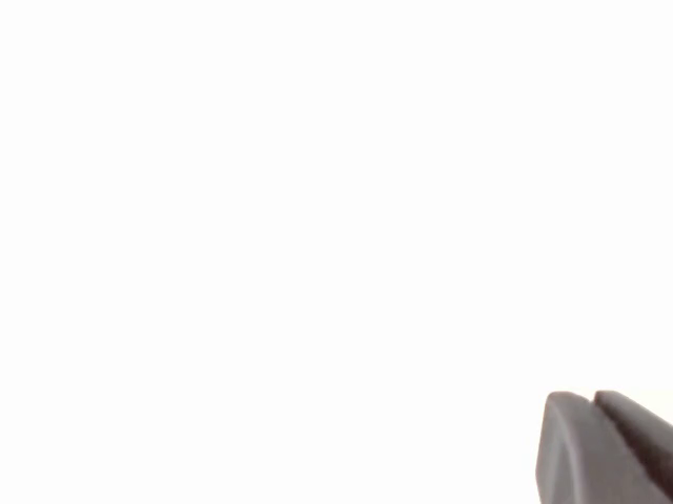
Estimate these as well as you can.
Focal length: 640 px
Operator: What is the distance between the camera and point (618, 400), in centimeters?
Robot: 11.0cm
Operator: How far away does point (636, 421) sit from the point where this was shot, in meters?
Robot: 0.101m
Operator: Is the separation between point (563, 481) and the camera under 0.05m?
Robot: No
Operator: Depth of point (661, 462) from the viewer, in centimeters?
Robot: 9.1cm
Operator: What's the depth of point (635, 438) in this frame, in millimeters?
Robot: 96mm
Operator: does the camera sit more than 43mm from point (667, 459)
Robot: Yes
